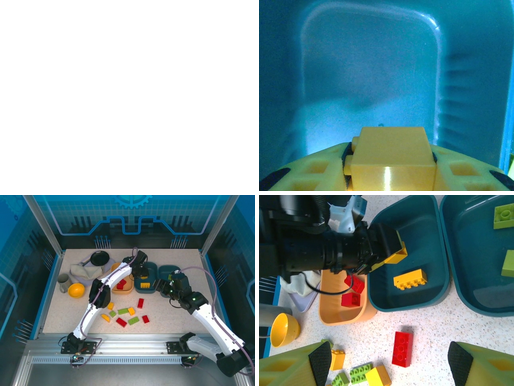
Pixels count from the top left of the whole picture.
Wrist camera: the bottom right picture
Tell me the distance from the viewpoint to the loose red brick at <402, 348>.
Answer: From the look of it, the loose red brick at <402, 348> is 30.4 cm from the camera.
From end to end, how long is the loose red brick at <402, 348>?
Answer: From one end to the other, the loose red brick at <402, 348> is roughly 6.4 cm.
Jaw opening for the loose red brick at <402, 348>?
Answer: The loose red brick at <402, 348> is roughly 3.7 cm across.
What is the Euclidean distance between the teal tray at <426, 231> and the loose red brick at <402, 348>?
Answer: The teal tray at <426, 231> and the loose red brick at <402, 348> are 26.5 cm apart.
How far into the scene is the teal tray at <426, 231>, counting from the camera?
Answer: Along the camera's viewing axis, the teal tray at <426, 231> is 36.0 cm out.
